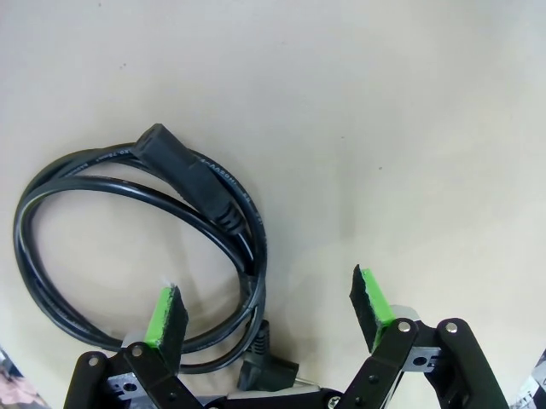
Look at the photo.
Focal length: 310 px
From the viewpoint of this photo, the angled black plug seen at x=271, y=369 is 176 millimetres away.
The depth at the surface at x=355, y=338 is 197 millimetres.
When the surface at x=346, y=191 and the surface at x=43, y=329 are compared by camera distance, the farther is the surface at x=43, y=329.
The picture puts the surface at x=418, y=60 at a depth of 131 millimetres.
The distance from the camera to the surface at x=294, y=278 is 173 millimetres.
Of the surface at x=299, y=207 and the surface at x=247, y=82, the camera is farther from the surface at x=299, y=207.
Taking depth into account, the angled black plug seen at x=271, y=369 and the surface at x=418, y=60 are 195 millimetres apart.
